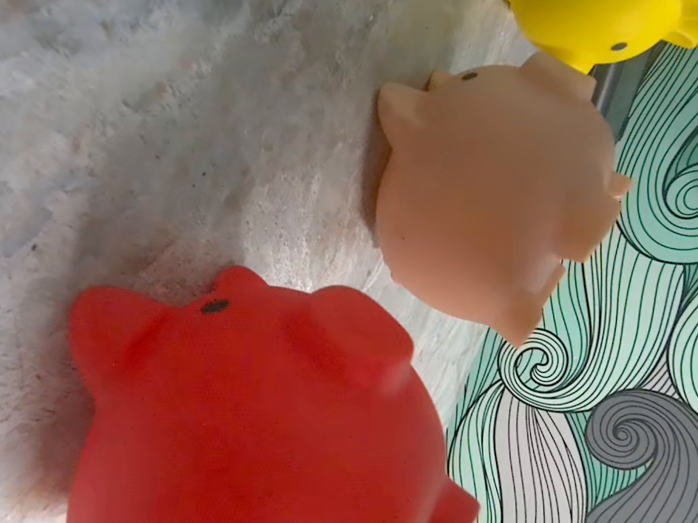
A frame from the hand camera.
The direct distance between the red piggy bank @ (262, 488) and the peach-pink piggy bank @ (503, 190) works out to sixteen centimetres.
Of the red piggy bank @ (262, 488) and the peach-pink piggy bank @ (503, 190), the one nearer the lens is the red piggy bank.
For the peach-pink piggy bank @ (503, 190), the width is twelve centimetres.
